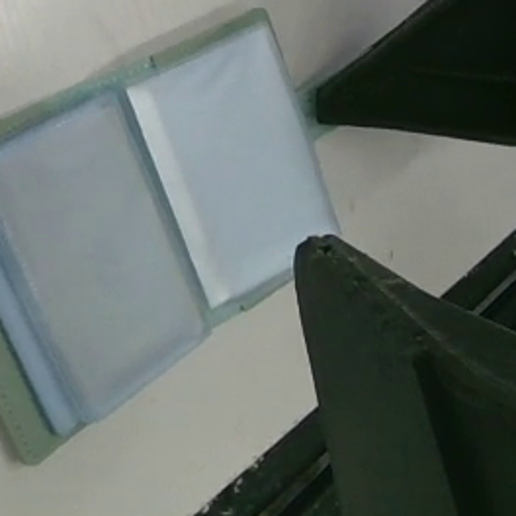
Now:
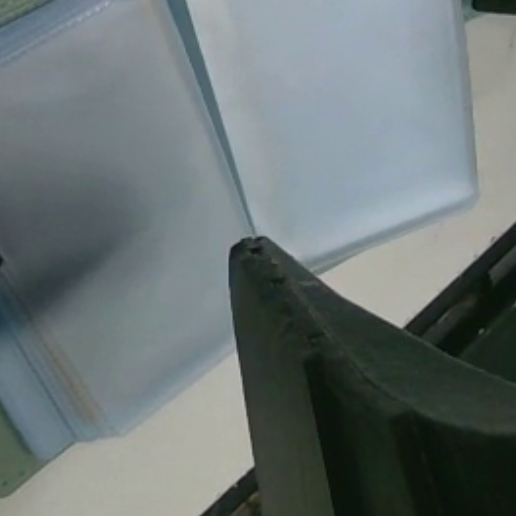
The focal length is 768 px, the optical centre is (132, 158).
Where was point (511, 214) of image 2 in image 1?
hidden
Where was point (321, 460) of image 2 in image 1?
on the gripper
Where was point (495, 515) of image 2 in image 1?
on the gripper
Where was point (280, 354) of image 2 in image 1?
on the gripper
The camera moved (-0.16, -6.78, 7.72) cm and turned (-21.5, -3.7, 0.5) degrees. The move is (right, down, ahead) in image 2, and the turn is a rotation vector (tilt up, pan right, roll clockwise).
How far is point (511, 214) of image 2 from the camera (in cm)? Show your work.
Same point in image 1: hidden, so can't triangulate
Depth by eye ≈ 27.0 cm
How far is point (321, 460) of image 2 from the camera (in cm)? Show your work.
Same point in image 1: it moves with the camera, so can't triangulate
Depth by eye ≈ 8.4 cm
